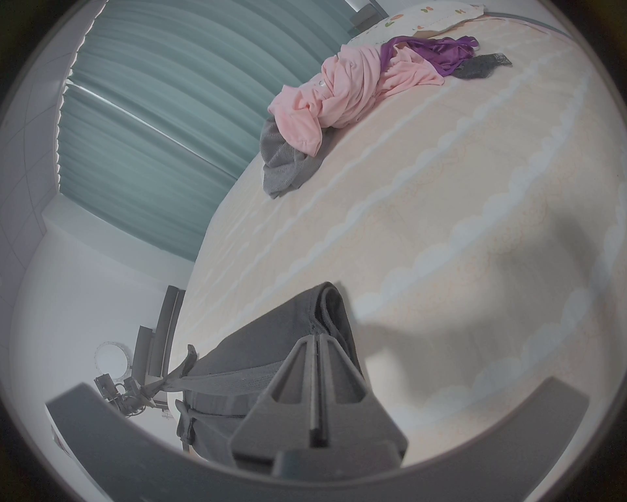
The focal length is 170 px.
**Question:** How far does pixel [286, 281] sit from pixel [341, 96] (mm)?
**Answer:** Approx. 267 millimeters.

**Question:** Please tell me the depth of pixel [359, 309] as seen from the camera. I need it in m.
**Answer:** Approx. 0.117 meters.

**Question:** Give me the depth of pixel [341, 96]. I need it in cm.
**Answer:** Approx. 18.8 centimeters.

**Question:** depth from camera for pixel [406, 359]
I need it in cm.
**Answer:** Approx. 8.1 centimeters.

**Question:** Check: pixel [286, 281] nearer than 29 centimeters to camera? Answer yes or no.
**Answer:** Yes.

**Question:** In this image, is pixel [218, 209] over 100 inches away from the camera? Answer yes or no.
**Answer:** No.

